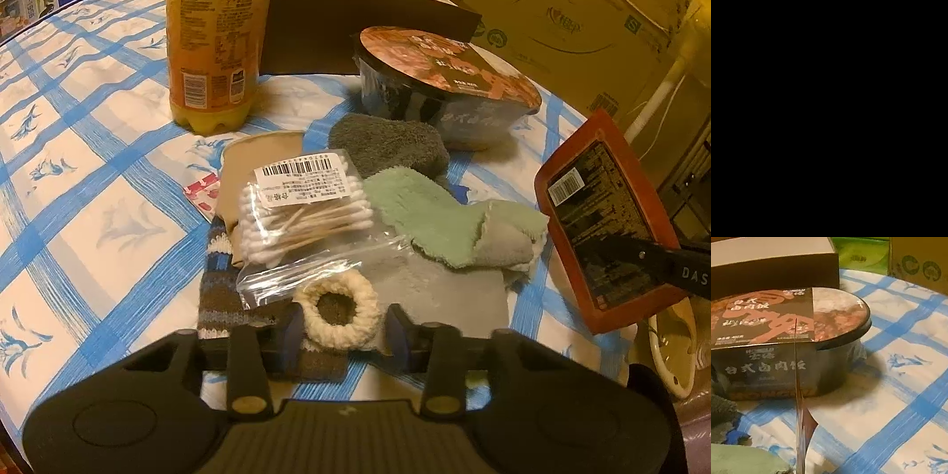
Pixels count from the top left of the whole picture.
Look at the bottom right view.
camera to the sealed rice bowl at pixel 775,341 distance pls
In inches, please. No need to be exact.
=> around 11 in
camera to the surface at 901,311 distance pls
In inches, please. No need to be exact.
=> around 19 in
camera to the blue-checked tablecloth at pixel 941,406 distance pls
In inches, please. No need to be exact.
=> around 13 in
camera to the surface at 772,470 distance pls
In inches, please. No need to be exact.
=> around 8 in
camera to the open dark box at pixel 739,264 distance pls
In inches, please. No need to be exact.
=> around 15 in
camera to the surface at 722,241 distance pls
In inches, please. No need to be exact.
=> around 23 in
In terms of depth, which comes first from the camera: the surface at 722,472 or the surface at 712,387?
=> the surface at 722,472
